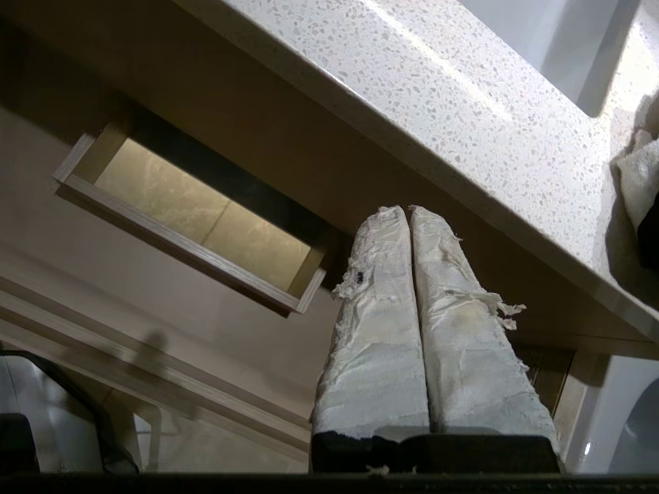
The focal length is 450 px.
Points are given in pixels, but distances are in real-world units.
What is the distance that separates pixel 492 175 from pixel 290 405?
65.2cm

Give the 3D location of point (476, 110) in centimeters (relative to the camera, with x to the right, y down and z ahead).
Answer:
(11.6, -10.7, 33.9)

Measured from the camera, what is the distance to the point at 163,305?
0.781m

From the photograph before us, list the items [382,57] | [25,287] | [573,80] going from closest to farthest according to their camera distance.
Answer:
[382,57] → [573,80] → [25,287]

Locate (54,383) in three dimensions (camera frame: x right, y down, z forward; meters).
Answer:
(-0.430, 0.214, 0.727)

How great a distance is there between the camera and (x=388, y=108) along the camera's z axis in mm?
315

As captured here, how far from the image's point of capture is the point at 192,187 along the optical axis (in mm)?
841

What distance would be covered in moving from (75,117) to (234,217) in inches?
11.80

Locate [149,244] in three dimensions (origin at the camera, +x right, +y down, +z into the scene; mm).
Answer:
(-305, -3, 780)

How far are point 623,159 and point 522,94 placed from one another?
11.0 centimetres

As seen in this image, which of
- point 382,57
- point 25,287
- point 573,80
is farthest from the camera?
point 25,287

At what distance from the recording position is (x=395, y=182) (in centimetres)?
44.8

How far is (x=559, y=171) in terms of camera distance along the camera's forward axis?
35.9cm

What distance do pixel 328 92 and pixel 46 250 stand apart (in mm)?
620

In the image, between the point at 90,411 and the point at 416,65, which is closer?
the point at 416,65

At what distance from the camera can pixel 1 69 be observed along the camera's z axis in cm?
73.6

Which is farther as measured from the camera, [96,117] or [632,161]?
[96,117]

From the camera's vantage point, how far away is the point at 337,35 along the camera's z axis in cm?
30.8

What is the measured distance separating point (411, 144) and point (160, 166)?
2.048 feet

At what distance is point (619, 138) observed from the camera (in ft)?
1.268

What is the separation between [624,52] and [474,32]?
179mm

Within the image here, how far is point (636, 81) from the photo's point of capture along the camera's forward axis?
0.403 m

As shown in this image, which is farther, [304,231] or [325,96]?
[304,231]
